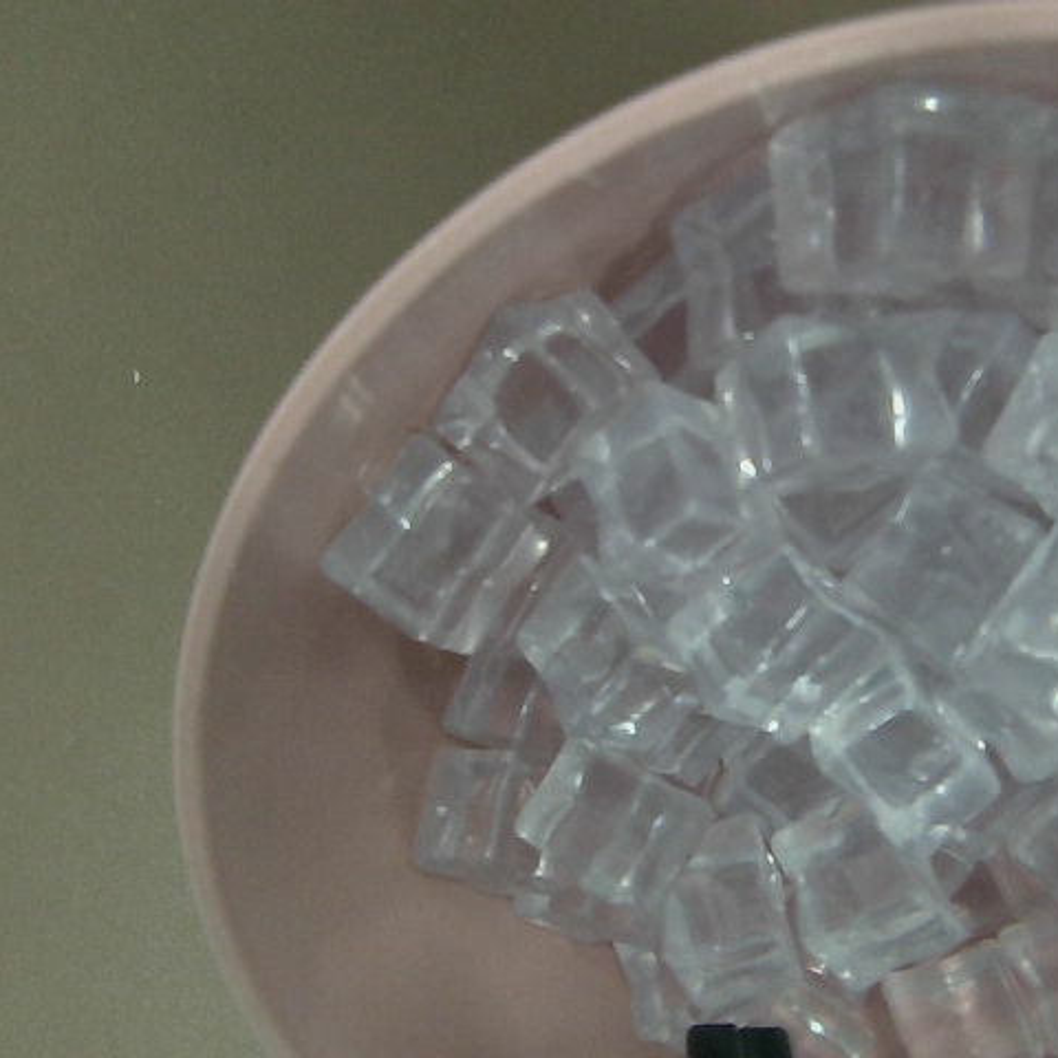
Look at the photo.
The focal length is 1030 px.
> Planning a pinch grasp on the ice seen at (441, 549): how wide is it in cm?
~2.5 centimeters
> So how far away from us is the ice seen at (441, 549) in this picture in cm?
~14.7 centimeters
